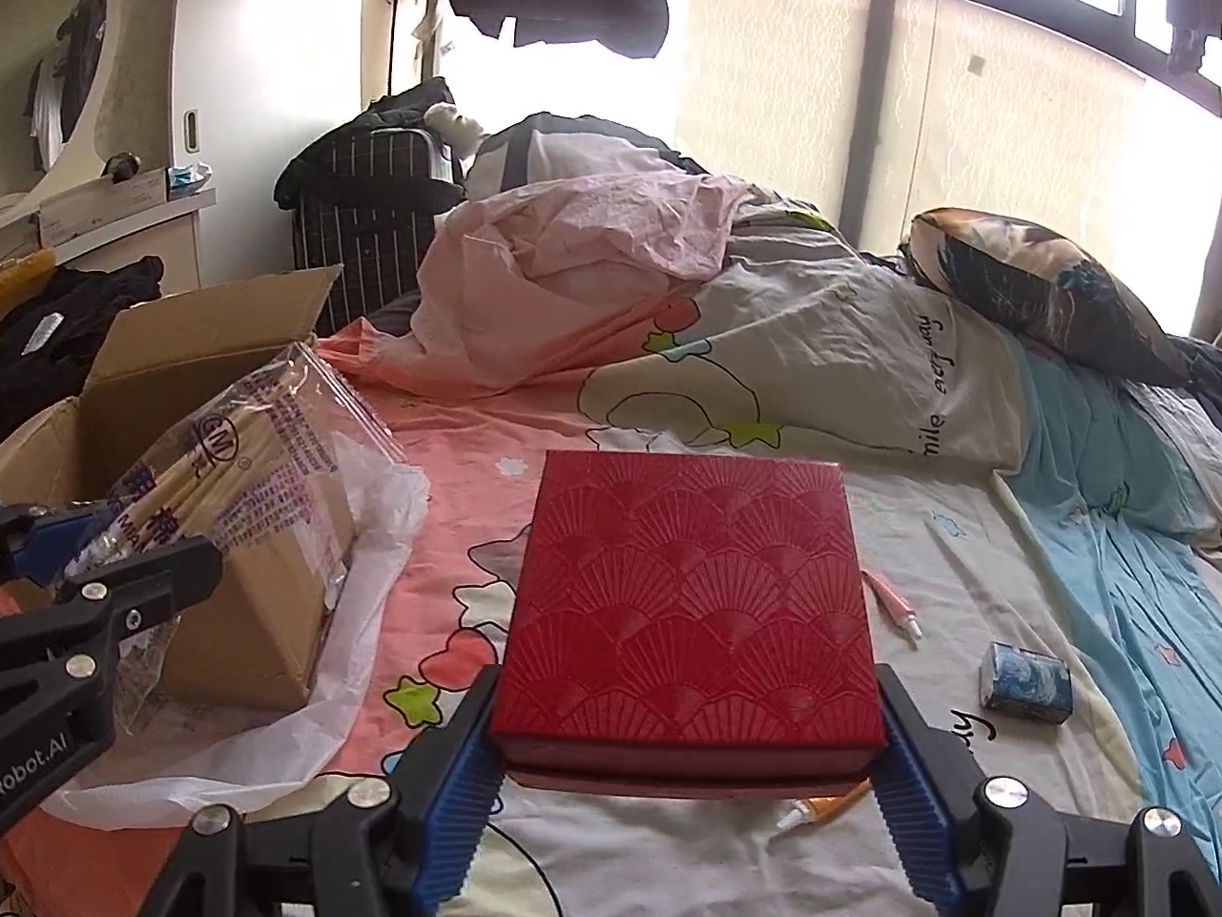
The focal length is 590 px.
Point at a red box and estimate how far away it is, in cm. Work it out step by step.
Location: (686, 630)
Edge pixels: (511, 619), (868, 631)
Size in the image = sqrt((868 - 511)^2 + (631 - 619)^2) = 357 px
Actual size: about 6.5 cm
Distance from the camera = focal length * actual size / size in the image = 590 * 6.5 / 357 = 10.7 cm
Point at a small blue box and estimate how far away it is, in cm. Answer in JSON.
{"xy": [1020, 681], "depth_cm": 32.1}
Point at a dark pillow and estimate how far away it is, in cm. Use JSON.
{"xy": [1015, 272], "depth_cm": 55.0}
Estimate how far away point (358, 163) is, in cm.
74.0
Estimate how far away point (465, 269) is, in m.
0.564
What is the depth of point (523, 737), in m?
0.089
